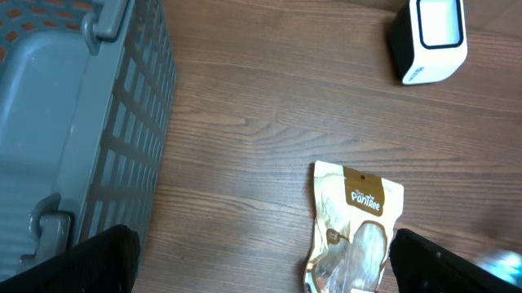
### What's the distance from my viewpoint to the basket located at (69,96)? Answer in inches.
15.1

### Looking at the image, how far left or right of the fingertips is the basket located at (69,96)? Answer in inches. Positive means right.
-11.1

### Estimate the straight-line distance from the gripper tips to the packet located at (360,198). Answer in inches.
12.2

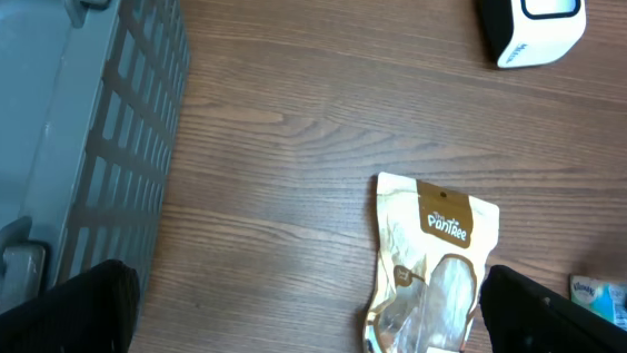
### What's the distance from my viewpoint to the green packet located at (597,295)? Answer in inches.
14.7

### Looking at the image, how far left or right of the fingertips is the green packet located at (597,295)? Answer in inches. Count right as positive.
12.0

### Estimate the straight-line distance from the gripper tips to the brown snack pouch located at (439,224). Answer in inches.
12.2

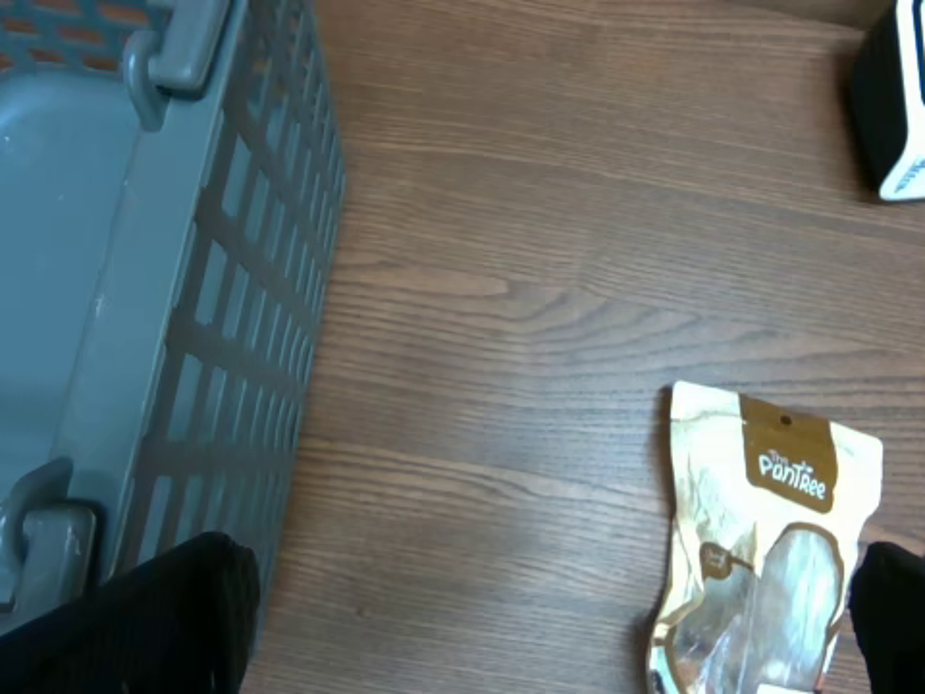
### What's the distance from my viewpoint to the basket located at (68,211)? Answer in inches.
15.1

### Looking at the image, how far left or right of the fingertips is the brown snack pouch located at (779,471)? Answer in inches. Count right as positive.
5.4

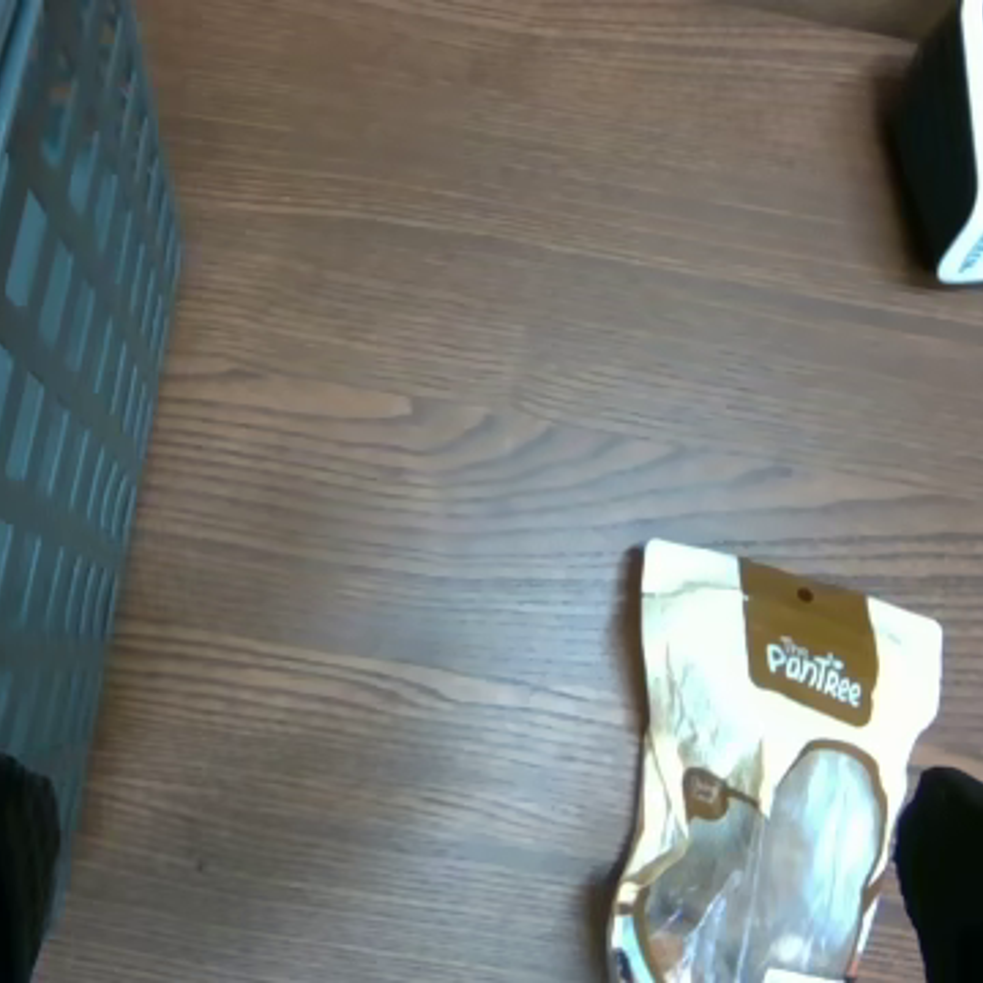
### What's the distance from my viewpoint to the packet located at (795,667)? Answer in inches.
14.6

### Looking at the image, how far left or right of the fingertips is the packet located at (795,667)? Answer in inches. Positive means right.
5.4

